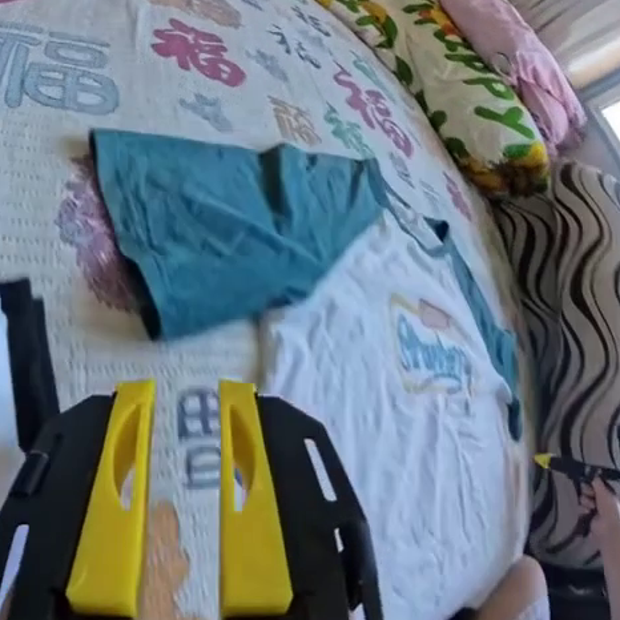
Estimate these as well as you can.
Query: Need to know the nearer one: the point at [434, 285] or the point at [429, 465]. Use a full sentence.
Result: When the point at [434, 285] and the point at [429, 465] are compared by distance to the camera, the closer is the point at [429, 465].
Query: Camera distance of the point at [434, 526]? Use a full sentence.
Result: The camera is separated from the point at [434, 526] by 39.7 cm.
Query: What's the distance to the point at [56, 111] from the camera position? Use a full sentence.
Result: The range from the camera to the point at [56, 111] is 23.8 cm.
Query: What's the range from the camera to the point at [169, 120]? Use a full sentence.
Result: The camera is separated from the point at [169, 120] by 32.0 cm.
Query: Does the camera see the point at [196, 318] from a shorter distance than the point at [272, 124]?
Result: yep
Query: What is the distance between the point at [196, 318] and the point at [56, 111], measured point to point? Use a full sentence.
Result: The segment joining the point at [196, 318] and the point at [56, 111] has a length of 21.3 cm.
